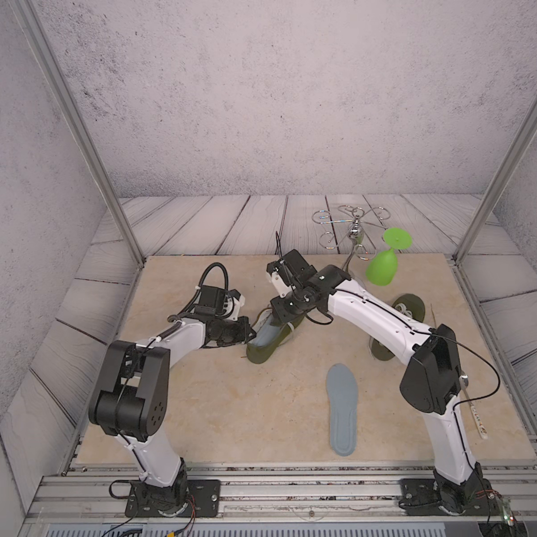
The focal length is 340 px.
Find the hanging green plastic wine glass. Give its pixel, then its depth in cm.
(381, 267), 96.0 cm
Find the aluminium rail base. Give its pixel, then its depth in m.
(287, 492), 0.763 m
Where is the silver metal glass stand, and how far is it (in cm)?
(350, 226), 92.6 cm
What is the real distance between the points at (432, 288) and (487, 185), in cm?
35.8
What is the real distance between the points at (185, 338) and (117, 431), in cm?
18.4
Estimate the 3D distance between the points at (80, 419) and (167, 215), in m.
0.66
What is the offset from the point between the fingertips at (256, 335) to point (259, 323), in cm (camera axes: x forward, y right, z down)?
2.0, 0.7, -3.2
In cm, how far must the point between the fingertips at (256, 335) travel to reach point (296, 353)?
13.3
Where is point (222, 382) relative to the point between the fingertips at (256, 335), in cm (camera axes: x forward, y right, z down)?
-2.1, -9.2, 12.7
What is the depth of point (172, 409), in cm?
88.6
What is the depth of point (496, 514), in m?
0.72
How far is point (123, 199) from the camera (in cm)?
108.3
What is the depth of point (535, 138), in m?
0.90
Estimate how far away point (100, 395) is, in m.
0.49
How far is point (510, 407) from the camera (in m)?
0.89
